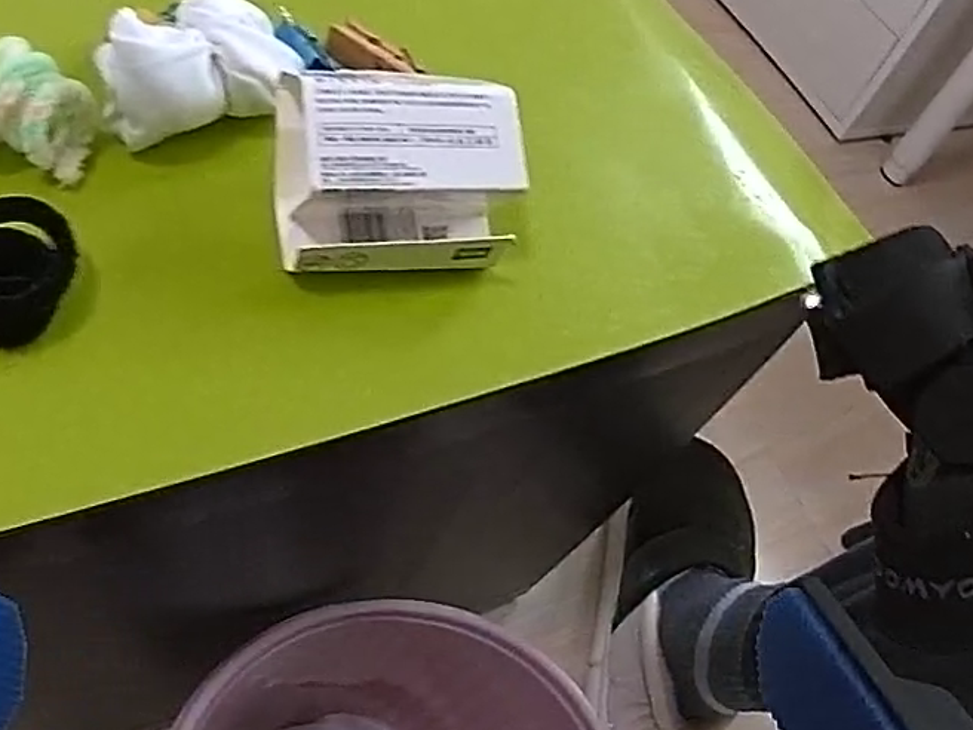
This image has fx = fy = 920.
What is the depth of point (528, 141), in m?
0.329
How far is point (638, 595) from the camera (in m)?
0.602
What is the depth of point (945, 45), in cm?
94.6
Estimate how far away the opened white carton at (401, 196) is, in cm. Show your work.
Physical span ≈ 5.9 cm
Opposite edges: (398, 70), (404, 271)
Span in the image = √((404 − 398)² + (271 − 70)²) = 201 px
Depth = focal length × physical span ÷ span in the image = 920 × 5.9 ÷ 201 = 27.0 cm
